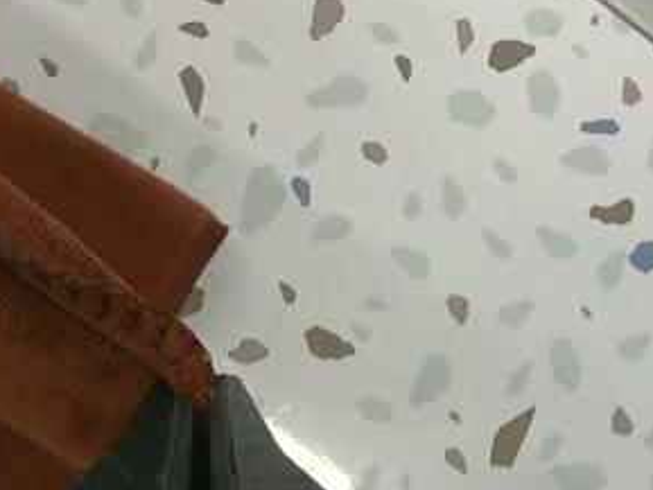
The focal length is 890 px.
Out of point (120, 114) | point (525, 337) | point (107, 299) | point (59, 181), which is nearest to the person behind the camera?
point (107, 299)

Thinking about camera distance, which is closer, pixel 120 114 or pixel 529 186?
pixel 120 114

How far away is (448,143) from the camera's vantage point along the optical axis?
348 mm

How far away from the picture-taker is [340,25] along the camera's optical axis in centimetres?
34.2

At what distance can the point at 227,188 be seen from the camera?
1.057 ft

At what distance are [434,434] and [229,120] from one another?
0.14 m

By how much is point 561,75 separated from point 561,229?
0.06 m

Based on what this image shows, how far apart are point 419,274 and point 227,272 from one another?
0.07 m

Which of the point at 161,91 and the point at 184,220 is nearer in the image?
the point at 184,220

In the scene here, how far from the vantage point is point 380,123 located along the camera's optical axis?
0.34 meters

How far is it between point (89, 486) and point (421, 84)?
27.8cm

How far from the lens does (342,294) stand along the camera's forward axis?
32.9cm

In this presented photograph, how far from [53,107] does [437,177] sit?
144 millimetres

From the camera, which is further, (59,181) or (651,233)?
(651,233)

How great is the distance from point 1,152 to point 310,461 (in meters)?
0.15

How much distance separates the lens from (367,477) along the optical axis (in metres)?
0.32

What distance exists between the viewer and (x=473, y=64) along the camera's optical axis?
1.165 feet

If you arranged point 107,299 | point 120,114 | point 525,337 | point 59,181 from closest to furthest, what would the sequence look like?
point 107,299 → point 59,181 → point 120,114 → point 525,337

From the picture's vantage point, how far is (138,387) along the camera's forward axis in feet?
0.46

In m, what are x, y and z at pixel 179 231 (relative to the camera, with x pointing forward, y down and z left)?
(0.296, -0.005, 0.050)

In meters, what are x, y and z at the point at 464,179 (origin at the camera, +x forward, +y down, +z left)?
(0.348, -0.025, -0.051)

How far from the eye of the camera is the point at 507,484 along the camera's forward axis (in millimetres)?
338

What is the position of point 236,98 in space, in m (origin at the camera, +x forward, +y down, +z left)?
(0.327, -0.054, 0.034)
